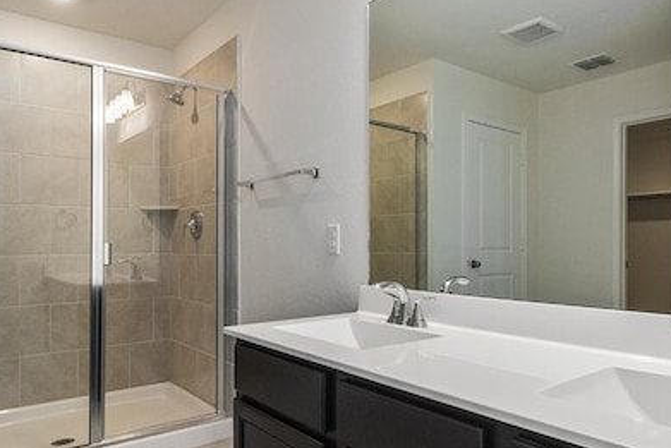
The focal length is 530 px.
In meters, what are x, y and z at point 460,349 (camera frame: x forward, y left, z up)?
(1.32, -0.32, -0.32)

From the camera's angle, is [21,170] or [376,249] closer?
[376,249]

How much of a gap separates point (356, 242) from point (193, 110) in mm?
1459

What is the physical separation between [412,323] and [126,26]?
2815 millimetres

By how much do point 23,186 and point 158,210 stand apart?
65 centimetres

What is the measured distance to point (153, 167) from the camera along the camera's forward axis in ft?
9.72

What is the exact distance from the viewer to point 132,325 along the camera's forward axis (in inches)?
114

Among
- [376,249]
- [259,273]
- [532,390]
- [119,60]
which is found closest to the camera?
[532,390]

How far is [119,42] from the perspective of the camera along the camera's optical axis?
369 cm

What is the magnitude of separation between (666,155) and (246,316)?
2.19m

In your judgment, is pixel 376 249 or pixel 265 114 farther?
pixel 265 114

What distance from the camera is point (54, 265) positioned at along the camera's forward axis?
282 centimetres

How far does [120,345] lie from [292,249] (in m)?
1.13

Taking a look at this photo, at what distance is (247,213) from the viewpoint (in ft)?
9.47

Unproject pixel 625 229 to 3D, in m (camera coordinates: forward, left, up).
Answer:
(1.23, -0.70, -0.01)

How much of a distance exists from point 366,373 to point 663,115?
34.7 inches

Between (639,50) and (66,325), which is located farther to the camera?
(66,325)

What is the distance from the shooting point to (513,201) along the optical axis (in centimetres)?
150

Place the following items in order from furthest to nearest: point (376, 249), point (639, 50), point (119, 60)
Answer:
point (119, 60) > point (376, 249) > point (639, 50)

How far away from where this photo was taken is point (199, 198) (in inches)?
119

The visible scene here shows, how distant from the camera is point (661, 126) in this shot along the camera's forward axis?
3.85ft

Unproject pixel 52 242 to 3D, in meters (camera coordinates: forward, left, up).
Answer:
(2.83, 1.42, -0.11)

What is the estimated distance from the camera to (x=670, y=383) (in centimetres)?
92
